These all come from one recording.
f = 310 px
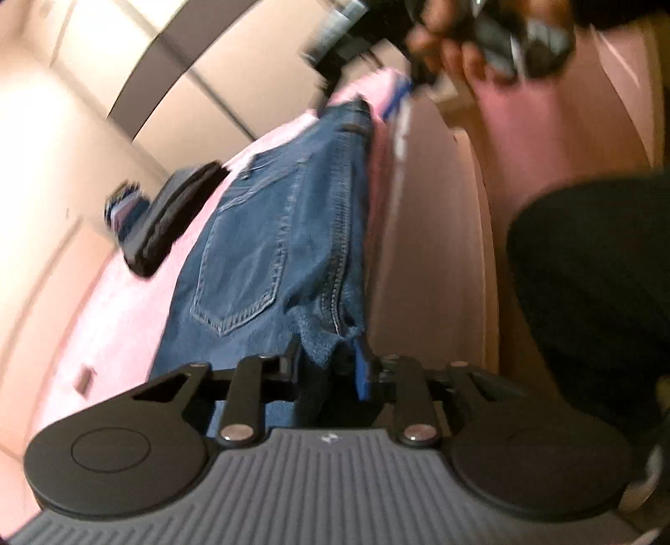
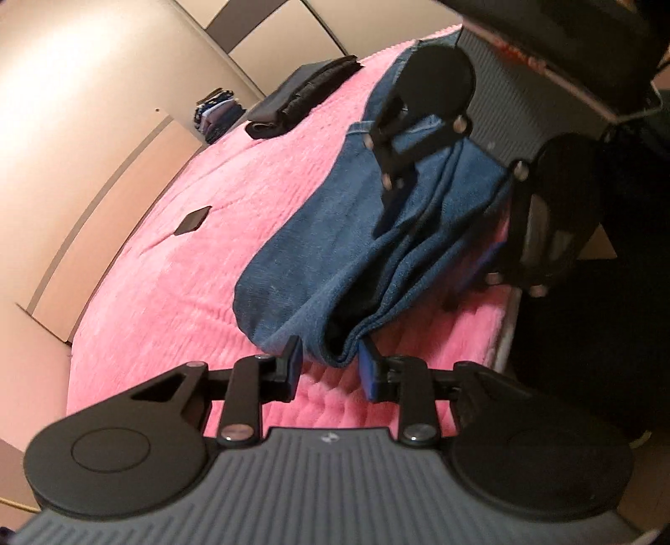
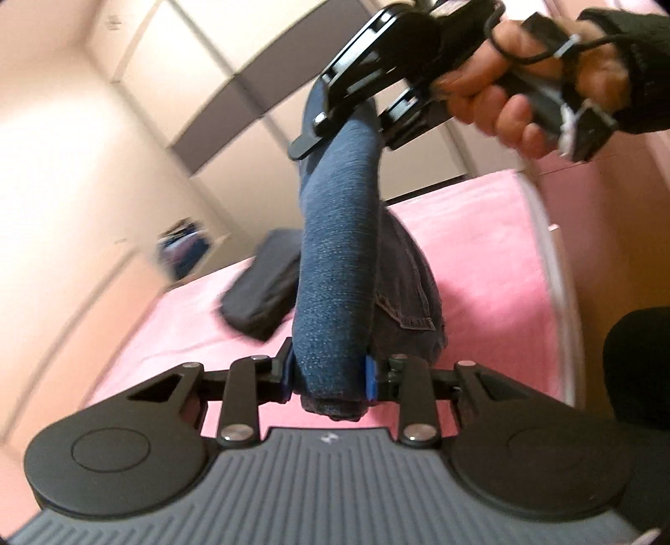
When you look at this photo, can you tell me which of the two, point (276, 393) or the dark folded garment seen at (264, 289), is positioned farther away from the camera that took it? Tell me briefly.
That's the dark folded garment seen at (264, 289).

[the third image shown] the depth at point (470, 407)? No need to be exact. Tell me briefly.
8 centimeters or so.

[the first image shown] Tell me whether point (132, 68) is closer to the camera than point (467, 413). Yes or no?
No

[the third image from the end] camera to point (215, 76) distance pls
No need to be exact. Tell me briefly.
It's about 142 centimeters away.

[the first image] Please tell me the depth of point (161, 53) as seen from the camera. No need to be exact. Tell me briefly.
129 centimeters from the camera.

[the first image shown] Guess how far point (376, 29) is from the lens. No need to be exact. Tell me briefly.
I'd say 22 centimeters.

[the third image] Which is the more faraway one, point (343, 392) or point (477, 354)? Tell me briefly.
Point (477, 354) is further away.

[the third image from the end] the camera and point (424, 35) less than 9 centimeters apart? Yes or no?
No

